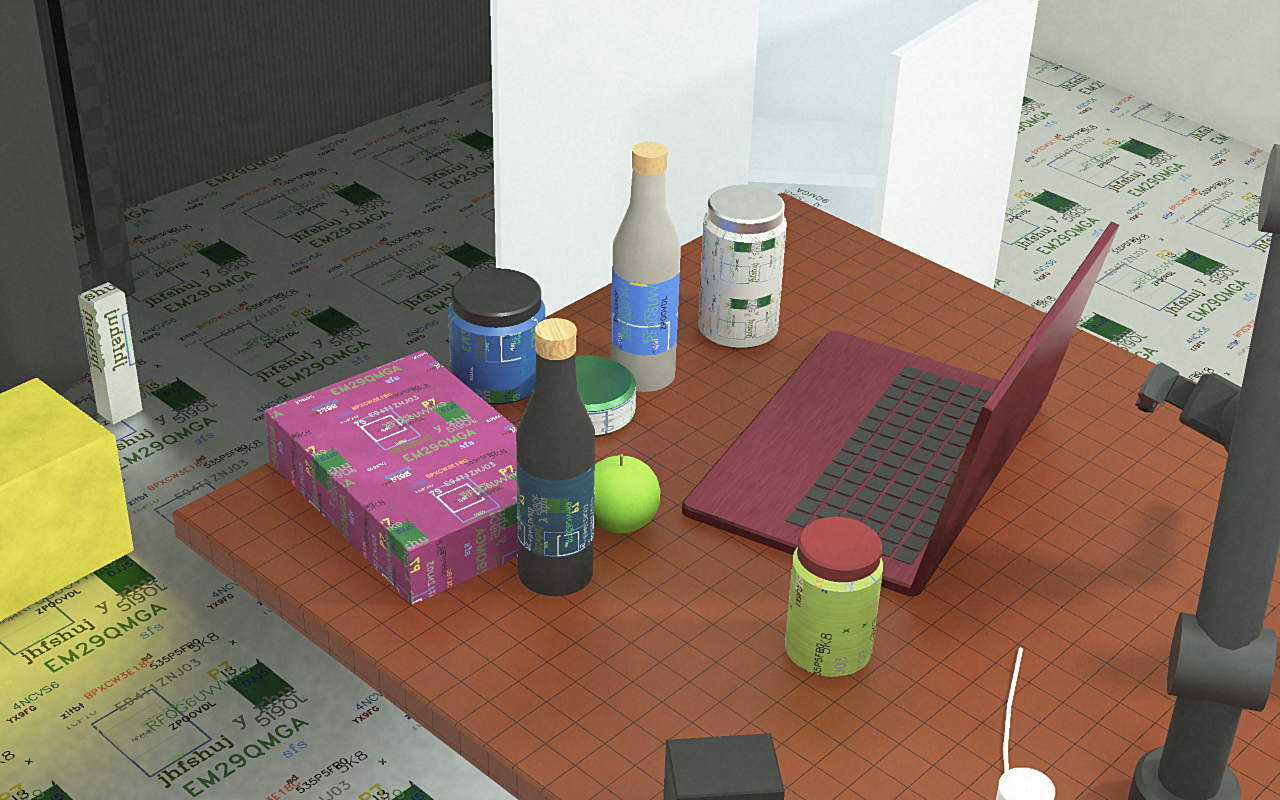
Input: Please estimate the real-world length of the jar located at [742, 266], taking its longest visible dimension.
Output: ~15 cm
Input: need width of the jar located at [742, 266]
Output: ~7 cm
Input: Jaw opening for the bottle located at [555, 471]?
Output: ~6 cm
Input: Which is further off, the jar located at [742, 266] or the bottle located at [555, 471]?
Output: the jar
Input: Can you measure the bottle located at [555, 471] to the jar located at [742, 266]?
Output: ~39 cm
